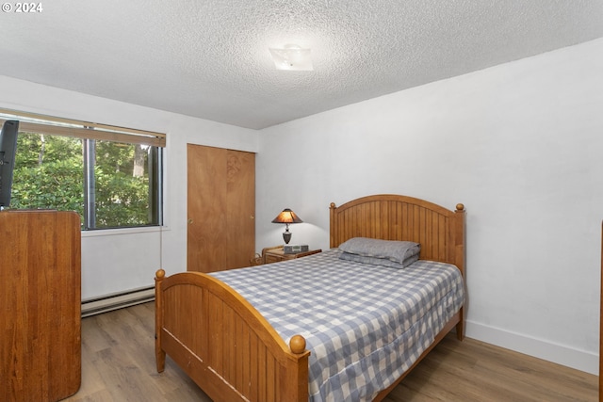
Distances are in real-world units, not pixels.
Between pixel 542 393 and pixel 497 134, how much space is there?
185 cm

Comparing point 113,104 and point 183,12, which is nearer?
point 183,12

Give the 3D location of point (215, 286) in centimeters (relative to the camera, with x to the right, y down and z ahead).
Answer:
(-45, 45, 151)

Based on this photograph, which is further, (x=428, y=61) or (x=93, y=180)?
(x=93, y=180)

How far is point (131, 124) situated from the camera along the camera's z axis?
3.33 m

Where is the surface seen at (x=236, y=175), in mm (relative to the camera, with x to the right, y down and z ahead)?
(-996, -387, 4379)

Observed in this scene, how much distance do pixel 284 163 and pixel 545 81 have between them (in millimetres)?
2943

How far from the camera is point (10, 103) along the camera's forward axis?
2.59 metres

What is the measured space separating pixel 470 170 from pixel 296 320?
206cm

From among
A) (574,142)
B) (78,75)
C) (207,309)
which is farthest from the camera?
(78,75)

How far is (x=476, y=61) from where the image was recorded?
2.32 meters

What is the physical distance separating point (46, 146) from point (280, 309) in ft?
9.92

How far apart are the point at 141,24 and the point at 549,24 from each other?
257cm

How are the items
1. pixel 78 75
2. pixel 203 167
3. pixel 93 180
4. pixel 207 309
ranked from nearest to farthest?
pixel 207 309 → pixel 78 75 → pixel 93 180 → pixel 203 167

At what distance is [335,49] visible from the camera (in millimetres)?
2109

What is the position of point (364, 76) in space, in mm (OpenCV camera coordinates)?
(564, -1120, 2592)

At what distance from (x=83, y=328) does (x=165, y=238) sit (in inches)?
47.8

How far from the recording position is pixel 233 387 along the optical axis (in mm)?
1368

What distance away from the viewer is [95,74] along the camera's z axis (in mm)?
2543

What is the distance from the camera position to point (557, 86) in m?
2.13

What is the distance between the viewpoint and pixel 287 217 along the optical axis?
11.5ft

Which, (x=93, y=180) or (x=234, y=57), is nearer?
(x=234, y=57)

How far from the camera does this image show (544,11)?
1694mm
